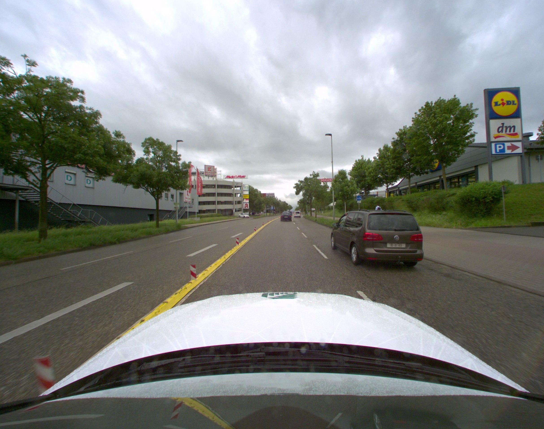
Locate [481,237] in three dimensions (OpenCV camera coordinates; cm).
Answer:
(993, 107, 1010)

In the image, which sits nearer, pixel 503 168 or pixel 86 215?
pixel 503 168

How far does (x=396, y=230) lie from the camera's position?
218 inches

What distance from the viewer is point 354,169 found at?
159 ft

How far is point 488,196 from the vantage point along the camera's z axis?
13.9 metres

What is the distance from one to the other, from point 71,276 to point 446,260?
10716 mm

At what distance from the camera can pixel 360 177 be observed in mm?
46115

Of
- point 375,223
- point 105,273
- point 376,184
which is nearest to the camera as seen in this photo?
point 375,223

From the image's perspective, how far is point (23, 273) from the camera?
639cm

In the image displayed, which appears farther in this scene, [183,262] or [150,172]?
[150,172]

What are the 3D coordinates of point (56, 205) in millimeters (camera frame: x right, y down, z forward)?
(-22058, -971, 22790)

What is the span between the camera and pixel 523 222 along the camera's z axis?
42.2ft

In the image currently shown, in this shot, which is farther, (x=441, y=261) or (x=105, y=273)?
(x=441, y=261)

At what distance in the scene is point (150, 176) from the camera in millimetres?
19325

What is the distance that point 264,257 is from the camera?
7.35 metres

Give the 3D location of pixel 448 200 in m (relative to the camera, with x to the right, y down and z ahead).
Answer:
(14.81, -1.16, 17.90)

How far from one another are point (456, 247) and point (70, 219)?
35.6 m

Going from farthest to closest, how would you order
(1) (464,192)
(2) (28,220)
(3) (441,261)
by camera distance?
(2) (28,220), (1) (464,192), (3) (441,261)

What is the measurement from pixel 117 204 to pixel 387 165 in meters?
44.8

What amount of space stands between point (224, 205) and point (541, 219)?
73.8m

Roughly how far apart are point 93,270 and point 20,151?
10.6 meters

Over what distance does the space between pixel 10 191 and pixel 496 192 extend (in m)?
39.0

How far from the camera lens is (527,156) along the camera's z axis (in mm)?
20900
